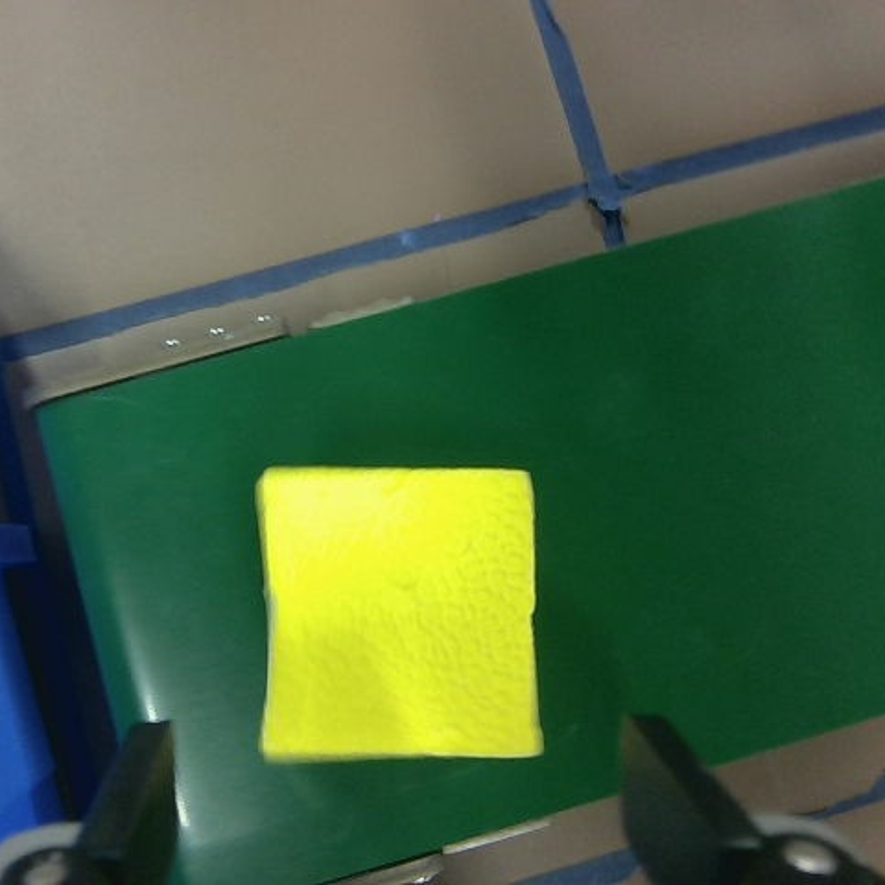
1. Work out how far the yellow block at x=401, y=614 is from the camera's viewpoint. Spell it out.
Two hundred twenty millimetres
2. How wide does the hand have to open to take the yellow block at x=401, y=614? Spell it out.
Seventy millimetres
